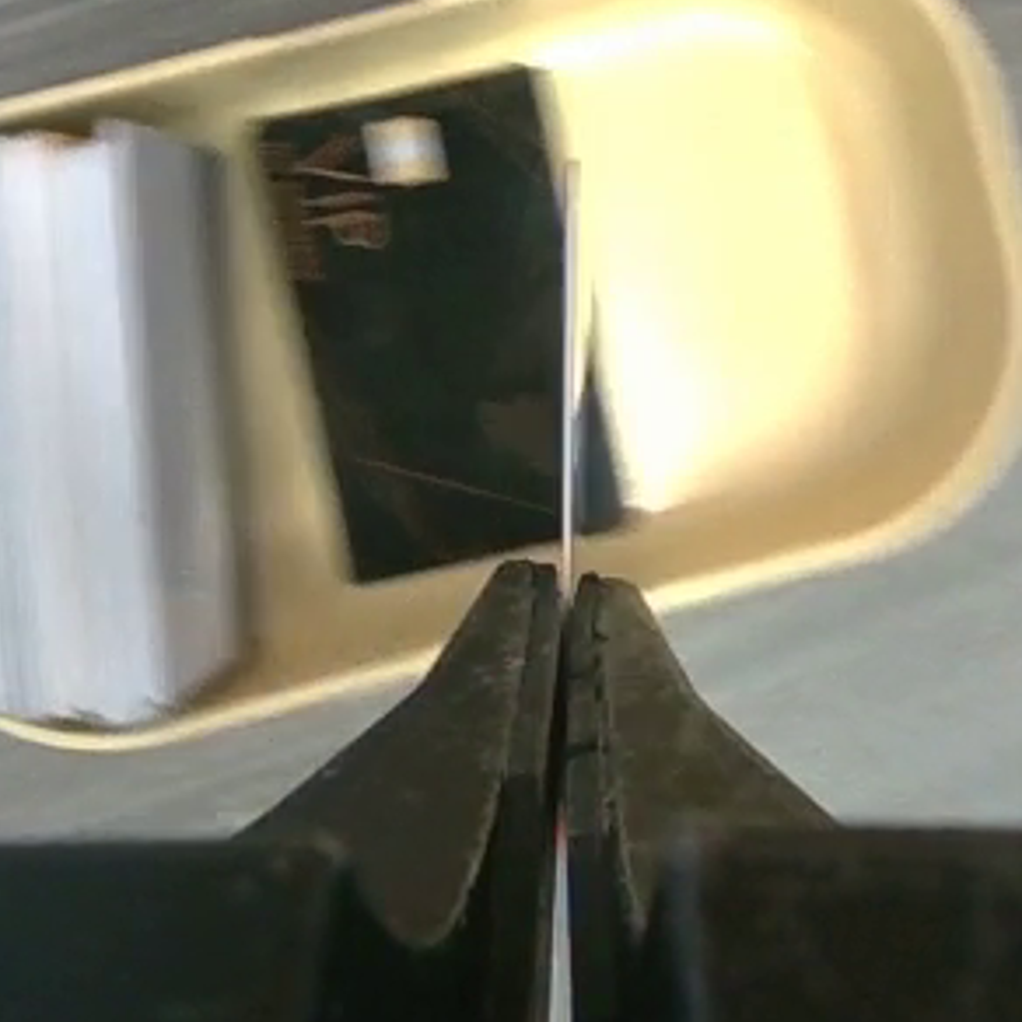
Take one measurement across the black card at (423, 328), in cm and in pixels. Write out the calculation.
Real size ≈ 4.7 cm
Edges: (308, 353), (562, 299)
Apparent size = √((562 − 308)² + (353 − 299)²) = 260 px
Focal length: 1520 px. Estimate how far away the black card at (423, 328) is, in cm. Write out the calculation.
Distance from the camera = focal length × real size ÷ apparent size = 1520 × 4.7 ÷ 260 = 27.5 cm
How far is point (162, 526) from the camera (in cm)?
22.4
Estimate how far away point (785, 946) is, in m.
0.033
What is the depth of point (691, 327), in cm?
27.5
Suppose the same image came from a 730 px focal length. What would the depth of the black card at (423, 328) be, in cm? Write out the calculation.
Distance from the camera = focal length × real size ÷ apparent size = 730 × 4.7 ÷ 260 = 13.2 cm
